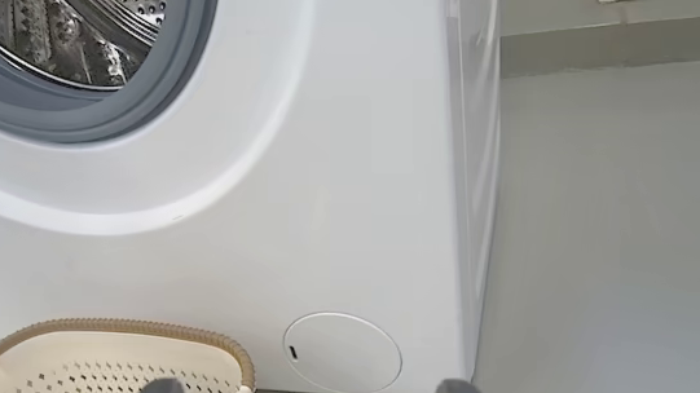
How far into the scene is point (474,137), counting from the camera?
Somewhere near 50.6 centimeters.
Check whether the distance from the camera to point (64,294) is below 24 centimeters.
No
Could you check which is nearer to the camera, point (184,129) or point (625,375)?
Point (184,129), it seems.
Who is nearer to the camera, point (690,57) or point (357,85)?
Looks like point (357,85).
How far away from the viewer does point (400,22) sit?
It's 37.8 centimeters away.
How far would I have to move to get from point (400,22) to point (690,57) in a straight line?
83.1 centimeters
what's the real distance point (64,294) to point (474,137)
Around 39.6 centimeters.
